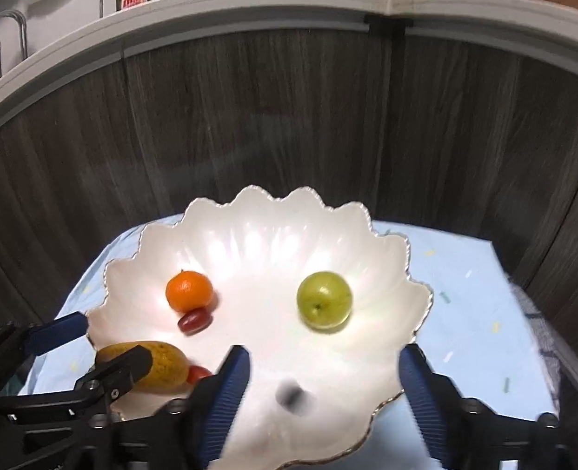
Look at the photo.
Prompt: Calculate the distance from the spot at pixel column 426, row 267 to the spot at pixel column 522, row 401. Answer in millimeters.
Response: 183

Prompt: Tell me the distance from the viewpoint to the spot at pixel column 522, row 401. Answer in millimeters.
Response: 151

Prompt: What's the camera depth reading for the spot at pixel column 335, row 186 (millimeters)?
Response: 576

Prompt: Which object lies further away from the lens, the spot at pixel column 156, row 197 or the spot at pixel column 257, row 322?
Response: spot at pixel column 156, row 197

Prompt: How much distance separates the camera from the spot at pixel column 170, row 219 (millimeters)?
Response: 417

